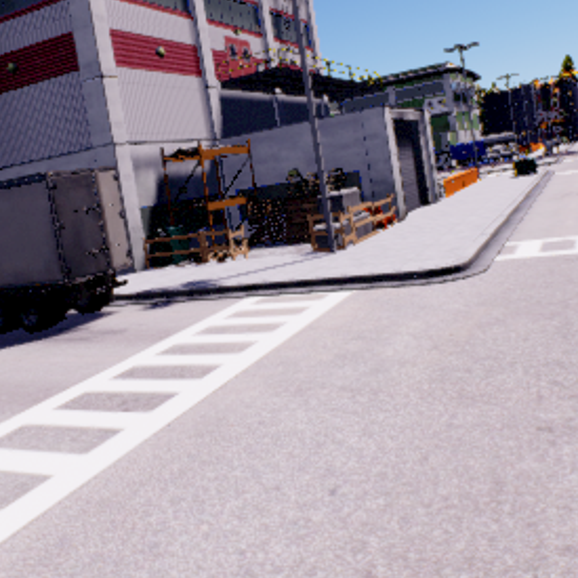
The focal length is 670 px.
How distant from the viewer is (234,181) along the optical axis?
103ft

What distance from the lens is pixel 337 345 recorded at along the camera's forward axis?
11.7 m

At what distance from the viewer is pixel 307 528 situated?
19.7 feet

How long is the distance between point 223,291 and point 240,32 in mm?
21064

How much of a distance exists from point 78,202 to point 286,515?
12.0m

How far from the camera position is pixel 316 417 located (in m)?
8.53

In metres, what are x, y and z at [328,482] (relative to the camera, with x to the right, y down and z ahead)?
(0.33, 1.83, 6.79)

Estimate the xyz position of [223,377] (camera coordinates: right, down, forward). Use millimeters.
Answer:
(-1095, 1347, 10742)

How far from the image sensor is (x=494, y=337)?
10.9m

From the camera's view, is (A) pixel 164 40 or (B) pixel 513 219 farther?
(A) pixel 164 40

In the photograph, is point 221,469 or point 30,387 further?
point 30,387

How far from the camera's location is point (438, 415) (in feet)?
26.7

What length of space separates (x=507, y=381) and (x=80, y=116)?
67.0 ft

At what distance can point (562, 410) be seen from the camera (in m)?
7.82

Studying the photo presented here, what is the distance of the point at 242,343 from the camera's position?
12756 mm

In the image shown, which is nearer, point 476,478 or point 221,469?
point 476,478

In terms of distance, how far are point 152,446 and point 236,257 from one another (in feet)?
59.9

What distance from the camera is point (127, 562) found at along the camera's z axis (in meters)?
5.77

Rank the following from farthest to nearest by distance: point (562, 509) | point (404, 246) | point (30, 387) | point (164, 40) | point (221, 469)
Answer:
point (164, 40) → point (404, 246) → point (30, 387) → point (221, 469) → point (562, 509)

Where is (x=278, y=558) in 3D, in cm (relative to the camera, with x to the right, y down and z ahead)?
(-13, 211, 560)

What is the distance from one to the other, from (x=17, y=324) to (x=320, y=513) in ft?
45.2

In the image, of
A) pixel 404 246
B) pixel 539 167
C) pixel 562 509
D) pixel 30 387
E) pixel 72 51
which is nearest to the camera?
pixel 562 509

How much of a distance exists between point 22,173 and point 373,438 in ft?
75.1
